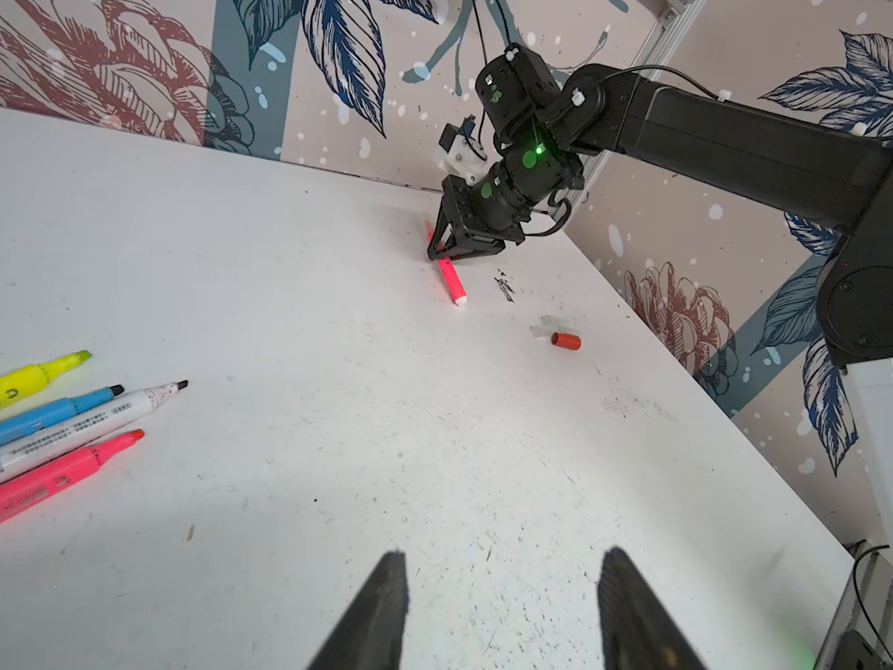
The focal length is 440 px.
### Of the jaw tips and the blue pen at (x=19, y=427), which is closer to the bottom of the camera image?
The jaw tips

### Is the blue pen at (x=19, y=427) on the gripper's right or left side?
Left

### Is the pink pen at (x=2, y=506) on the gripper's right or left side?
Left

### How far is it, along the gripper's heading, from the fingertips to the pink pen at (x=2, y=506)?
90 millimetres

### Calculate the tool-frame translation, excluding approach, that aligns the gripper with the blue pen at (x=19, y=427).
Left 252 millimetres, down 65 millimetres

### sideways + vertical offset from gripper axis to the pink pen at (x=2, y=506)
Left 235 millimetres, down 81 millimetres

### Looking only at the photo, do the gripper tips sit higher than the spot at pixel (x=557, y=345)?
No

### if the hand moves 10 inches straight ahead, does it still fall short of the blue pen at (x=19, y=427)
No

